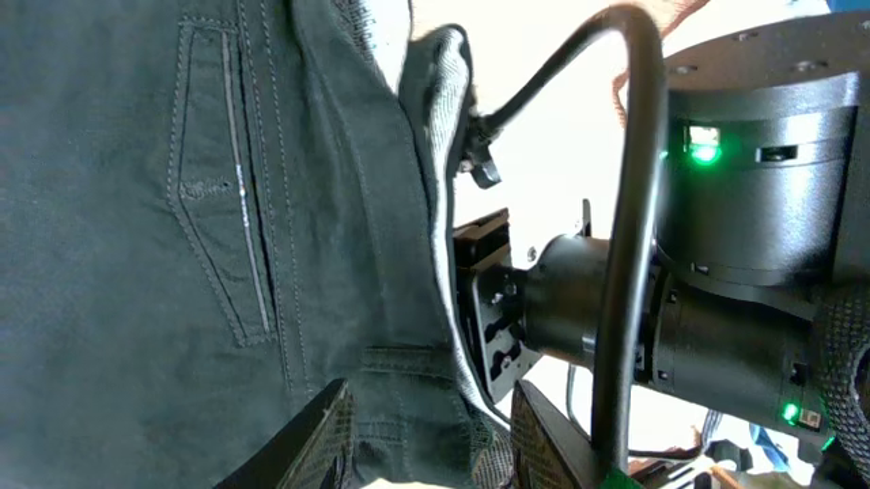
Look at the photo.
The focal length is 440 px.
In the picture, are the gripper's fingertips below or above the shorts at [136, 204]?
below
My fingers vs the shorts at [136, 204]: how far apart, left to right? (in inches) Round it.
left 6 inches
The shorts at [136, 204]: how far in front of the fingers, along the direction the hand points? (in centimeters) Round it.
13 centimeters
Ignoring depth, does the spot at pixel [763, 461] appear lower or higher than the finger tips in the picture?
lower
